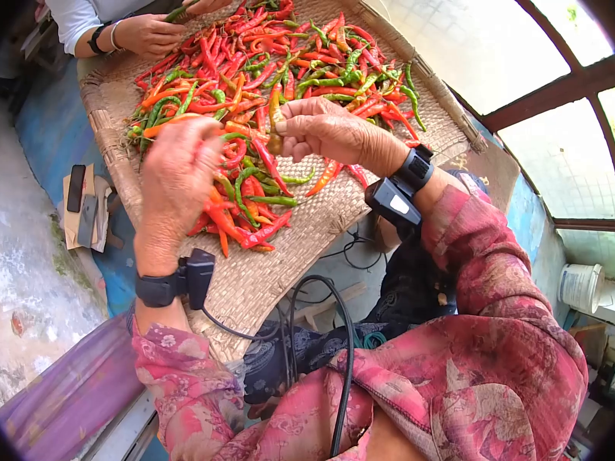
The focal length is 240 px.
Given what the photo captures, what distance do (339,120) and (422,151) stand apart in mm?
103

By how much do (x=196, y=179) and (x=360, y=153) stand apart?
17.4 centimetres

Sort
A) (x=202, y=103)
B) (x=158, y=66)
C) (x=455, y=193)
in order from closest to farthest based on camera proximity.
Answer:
(x=455, y=193) < (x=202, y=103) < (x=158, y=66)

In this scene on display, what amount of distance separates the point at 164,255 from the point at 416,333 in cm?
31.1

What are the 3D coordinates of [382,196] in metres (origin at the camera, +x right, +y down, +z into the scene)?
(0.079, -0.037, 0.240)

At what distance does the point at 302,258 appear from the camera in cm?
35.4

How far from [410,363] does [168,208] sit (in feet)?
0.944

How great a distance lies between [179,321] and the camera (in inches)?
8.97

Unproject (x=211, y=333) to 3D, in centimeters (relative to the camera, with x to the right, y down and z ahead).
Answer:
(-12.8, 13.8, 27.7)

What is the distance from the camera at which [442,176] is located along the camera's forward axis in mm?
241

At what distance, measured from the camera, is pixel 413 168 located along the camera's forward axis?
23.7cm

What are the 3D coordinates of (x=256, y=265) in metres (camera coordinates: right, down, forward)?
(-0.078, 0.054, 0.354)

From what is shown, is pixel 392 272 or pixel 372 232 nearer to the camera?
pixel 392 272

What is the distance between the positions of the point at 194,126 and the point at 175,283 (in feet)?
0.524

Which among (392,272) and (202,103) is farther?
(392,272)

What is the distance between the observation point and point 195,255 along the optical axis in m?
0.230

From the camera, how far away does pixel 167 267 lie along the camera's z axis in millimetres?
195

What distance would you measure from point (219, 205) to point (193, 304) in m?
0.130

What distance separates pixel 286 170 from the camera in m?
0.389

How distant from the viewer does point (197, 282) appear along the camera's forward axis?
0.228 m

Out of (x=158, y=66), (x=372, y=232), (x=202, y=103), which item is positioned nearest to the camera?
(x=202, y=103)

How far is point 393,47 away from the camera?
360 millimetres
